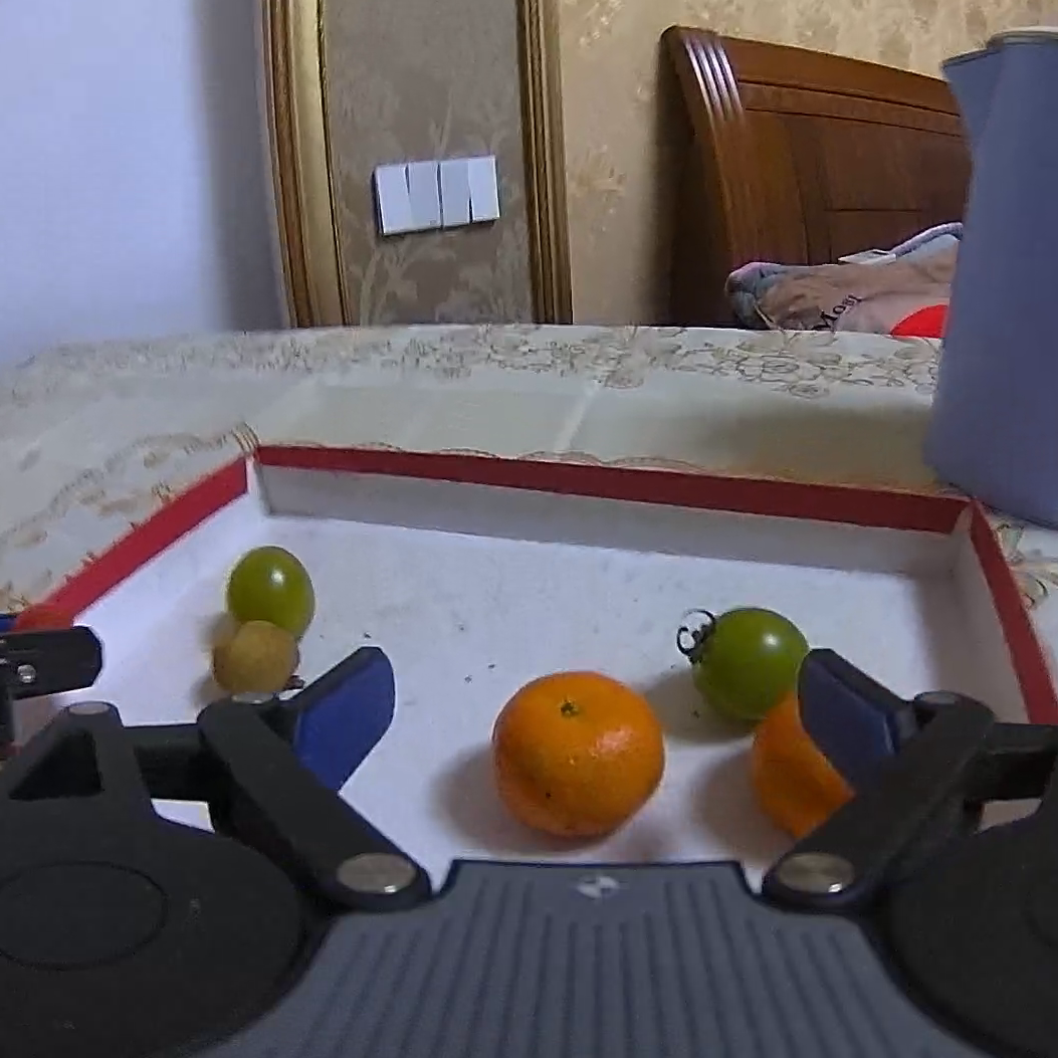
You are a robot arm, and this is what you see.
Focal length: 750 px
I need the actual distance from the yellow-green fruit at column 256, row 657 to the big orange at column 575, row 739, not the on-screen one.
approximately 11.1 cm
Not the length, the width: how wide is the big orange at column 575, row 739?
approximately 4.1 cm
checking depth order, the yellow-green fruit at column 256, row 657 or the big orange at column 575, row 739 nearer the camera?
the big orange
